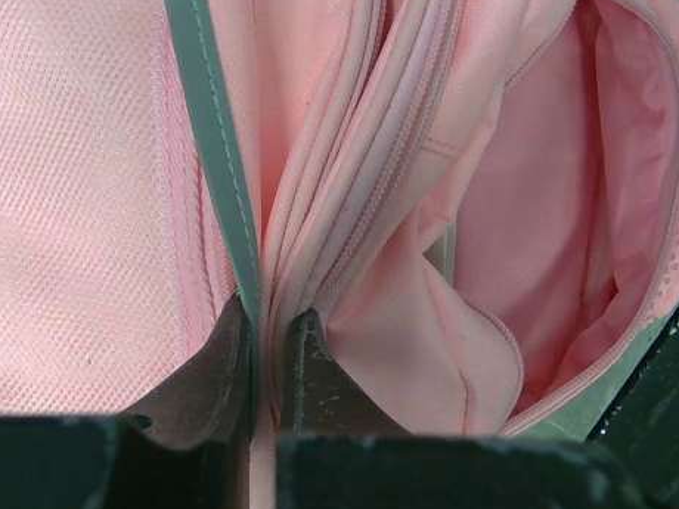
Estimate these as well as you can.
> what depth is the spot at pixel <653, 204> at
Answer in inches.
8.9 inches.
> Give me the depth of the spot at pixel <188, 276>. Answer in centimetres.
14.8 centimetres.
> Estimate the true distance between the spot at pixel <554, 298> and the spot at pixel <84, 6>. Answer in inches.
8.5 inches.
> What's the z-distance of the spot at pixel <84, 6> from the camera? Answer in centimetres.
14.9 centimetres.
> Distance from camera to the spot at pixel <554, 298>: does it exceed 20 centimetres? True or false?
True.
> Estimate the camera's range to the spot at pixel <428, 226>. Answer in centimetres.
17.0 centimetres.
